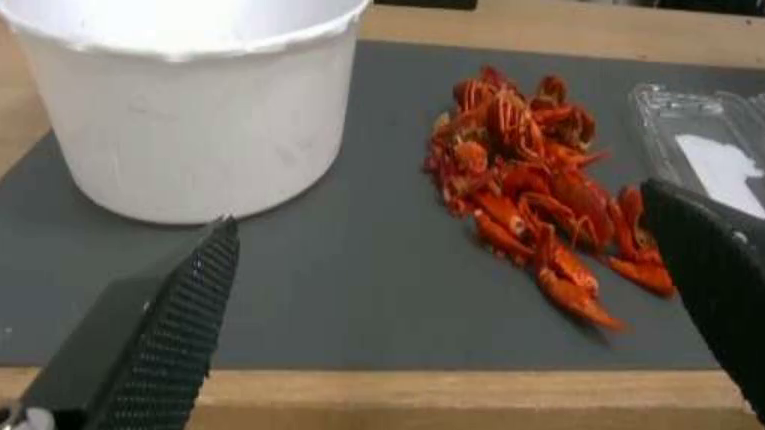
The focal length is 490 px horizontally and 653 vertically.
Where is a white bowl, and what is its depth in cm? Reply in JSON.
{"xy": [191, 62], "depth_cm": 23.3}
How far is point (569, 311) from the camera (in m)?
0.259
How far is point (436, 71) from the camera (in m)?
0.510
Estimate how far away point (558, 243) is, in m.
0.284
